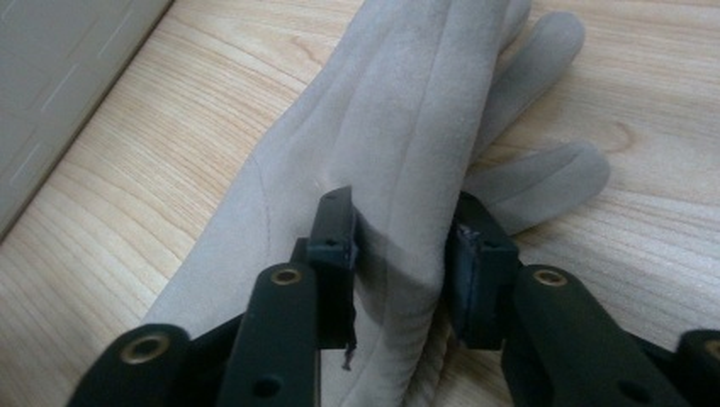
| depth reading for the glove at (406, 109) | 3.5 inches |
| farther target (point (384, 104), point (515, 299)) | point (384, 104) |
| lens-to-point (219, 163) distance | 6.3 inches |
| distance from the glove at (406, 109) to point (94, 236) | 6.3 inches |
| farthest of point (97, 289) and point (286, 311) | point (97, 289) |
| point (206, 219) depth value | 5.9 inches |
